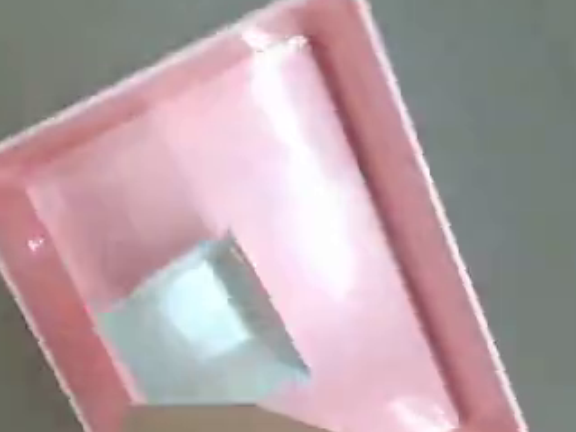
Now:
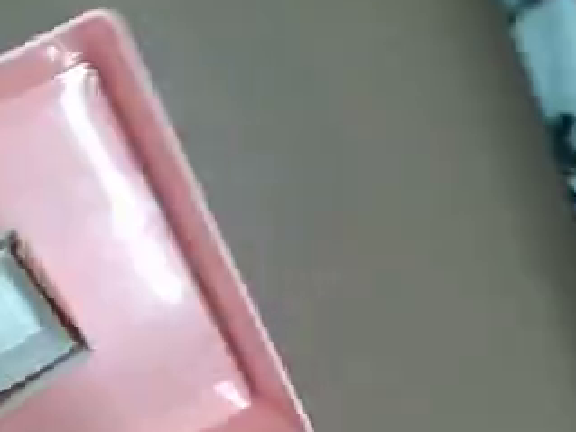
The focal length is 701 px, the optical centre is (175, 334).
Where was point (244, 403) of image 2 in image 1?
[450, 428]
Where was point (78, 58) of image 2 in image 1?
[305, 30]
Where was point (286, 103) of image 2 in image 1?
[539, 84]
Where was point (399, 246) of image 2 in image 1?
out of view
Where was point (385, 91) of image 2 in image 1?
out of view
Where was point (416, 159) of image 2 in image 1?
out of view
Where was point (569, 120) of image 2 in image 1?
out of view
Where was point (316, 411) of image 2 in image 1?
out of view
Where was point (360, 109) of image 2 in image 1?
out of view
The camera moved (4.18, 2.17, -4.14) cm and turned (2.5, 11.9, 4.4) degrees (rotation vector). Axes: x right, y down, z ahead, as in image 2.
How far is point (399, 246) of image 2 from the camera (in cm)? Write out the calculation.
Same point in image 1: out of view, so can't triangulate
Depth ~ 58.5 cm
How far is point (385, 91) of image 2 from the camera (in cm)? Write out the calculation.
Same point in image 1: out of view, so can't triangulate
Depth ~ 55.8 cm
